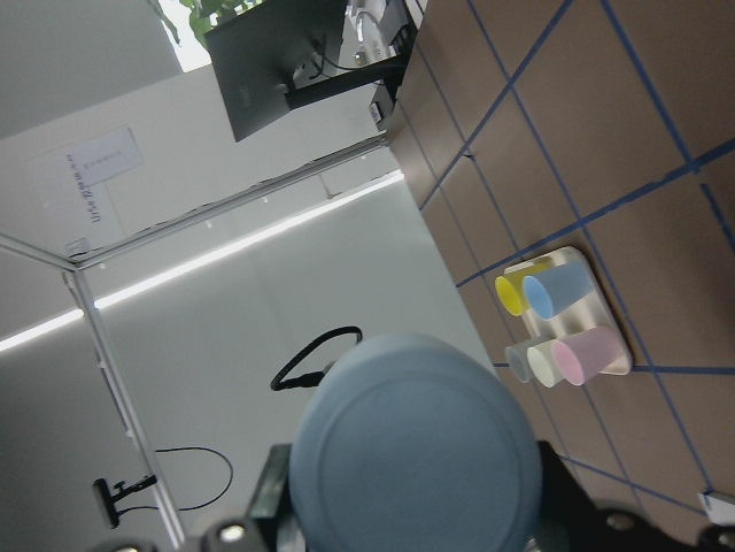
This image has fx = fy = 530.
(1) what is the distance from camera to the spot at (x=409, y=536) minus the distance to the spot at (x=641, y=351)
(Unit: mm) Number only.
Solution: -660
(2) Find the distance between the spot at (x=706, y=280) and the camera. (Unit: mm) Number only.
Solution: 604
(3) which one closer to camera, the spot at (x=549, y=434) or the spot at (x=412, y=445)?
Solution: spot at (x=412, y=445)
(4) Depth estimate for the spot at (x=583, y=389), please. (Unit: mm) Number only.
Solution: 1019
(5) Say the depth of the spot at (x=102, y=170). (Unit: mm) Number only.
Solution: 2402
